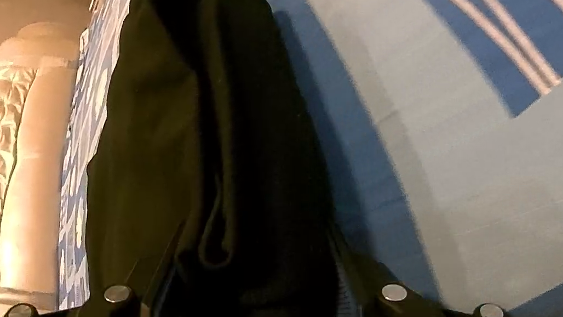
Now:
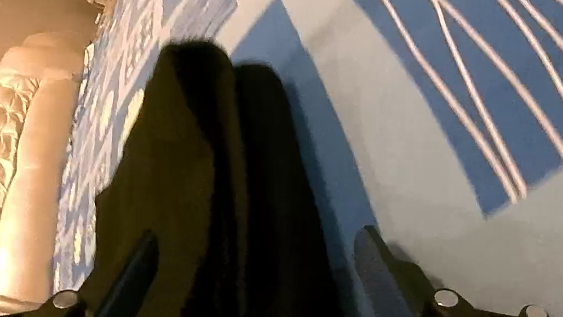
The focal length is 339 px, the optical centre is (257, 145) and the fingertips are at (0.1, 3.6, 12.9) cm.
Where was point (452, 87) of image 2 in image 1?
out of view
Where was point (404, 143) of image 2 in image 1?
[408, 51]
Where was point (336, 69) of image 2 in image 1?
out of view
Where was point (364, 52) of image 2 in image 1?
out of view
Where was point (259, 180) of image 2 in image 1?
[246, 109]
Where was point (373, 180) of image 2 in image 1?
[377, 95]
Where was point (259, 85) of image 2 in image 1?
[243, 3]
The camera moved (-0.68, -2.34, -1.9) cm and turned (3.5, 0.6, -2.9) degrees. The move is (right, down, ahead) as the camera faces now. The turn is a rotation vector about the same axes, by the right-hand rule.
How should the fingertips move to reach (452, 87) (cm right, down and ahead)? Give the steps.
In image 1: out of view, so can't triangulate
Estimated depth: about 11.3 cm
Right of the camera: about 7.5 cm
Down from the camera: about -2.2 cm
From the fingertips = (right, down, depth) - fingertips = (7.5, -2.2, 11.3) - (0.1, 3.6, 12.9) = (7.4, -5.8, -1.6) cm
Between the fingers? no
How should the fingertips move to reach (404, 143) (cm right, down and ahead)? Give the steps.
In image 1: (408, 51)
Lens distortion: too large to triangulate
Estimated depth: about 12.6 cm
Right of the camera: about 5.9 cm
Down from the camera: about -0.1 cm
From the fingertips = (right, down, depth) - fingertips = (5.9, -0.1, 12.6) - (0.1, 3.6, 12.9) = (5.8, -3.7, -0.3) cm
Between the fingers? no
